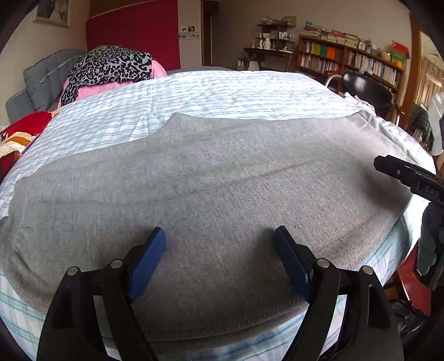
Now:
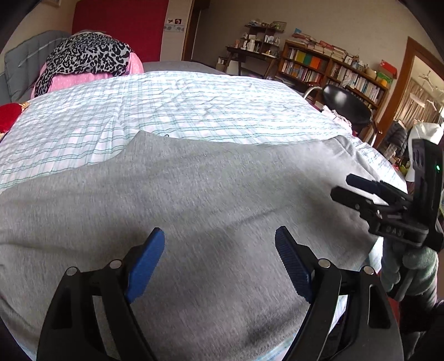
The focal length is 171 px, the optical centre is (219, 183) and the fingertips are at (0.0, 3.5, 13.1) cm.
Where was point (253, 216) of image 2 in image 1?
[287, 167]
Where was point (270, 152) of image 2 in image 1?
[297, 122]
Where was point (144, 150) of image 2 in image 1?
[180, 127]
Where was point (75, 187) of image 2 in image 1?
[114, 158]
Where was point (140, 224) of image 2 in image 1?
[179, 176]
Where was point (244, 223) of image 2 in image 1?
[279, 172]
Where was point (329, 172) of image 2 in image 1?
[355, 140]
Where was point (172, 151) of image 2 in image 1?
[207, 127]
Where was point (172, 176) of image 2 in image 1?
[209, 139]
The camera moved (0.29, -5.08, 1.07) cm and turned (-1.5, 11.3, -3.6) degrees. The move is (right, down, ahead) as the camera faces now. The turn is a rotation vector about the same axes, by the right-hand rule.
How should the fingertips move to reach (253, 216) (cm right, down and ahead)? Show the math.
In image 1: (287, 167)
Lens distortion: small
With the camera's turn undone = (287, 167) rotated by (1.5, -11.3, 3.6) degrees = (251, 167)
Parallax in y = 167 - 216 = -49 px
Pixels from centre = 167 - 183 = -16 px
Depth = (focal length * move down - pixels from centre * move ahead) / parallax = (171 * (-5.08) - (-16) * 1.07) / (-49) = (-868.68 - (-17.12)) / (-49) = -851.56 / (-49) = 17.4 cm
Right of the camera = (x - centre x) * depth / focal length = (253 - 219) * 17.4 / 171 = 3.5 cm
Down from the camera = (y - centre y) * depth / focal length = (216 - 183) * 17.4 / 171 = 3.4 cm
Offset = (right, down, depth) - fingertips = (3.5, 3.4, 17.4) - (0.0, 3.5, 13.1) = (3.5, -0.1, 4.3) cm
Would closing now pinch that exact spot? no
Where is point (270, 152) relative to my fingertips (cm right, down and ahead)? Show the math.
In image 1: (297, 122)
Lens distortion: too large to triangulate
Depth by eye ~ 25.1 cm
Right of the camera ~ 7.7 cm
Down from the camera ~ -4.7 cm
Offset = (right, down, depth) - fingertips = (7.7, -4.7, 25.1) - (0.0, 3.5, 13.1) = (7.7, -8.2, 12.0) cm
Would closing now pinch that exact spot? no
